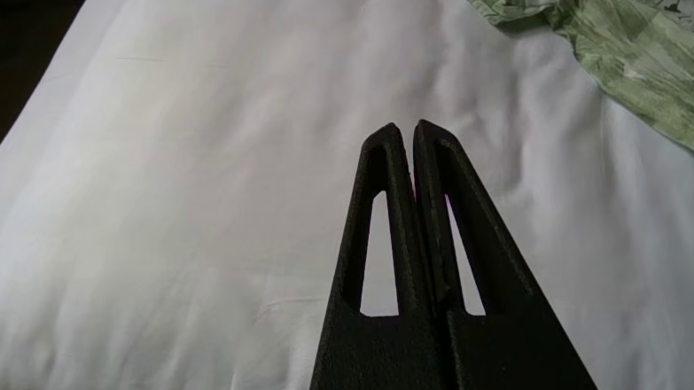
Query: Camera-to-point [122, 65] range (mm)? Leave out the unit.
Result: 361
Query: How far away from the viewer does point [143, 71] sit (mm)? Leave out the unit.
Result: 360
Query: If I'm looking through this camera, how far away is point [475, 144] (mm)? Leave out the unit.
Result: 372
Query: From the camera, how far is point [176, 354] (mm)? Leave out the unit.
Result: 271
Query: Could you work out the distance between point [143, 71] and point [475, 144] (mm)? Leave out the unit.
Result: 219
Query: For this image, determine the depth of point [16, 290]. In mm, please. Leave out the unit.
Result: 278
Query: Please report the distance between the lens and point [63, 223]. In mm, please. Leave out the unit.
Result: 297
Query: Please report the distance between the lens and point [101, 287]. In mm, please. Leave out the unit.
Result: 281
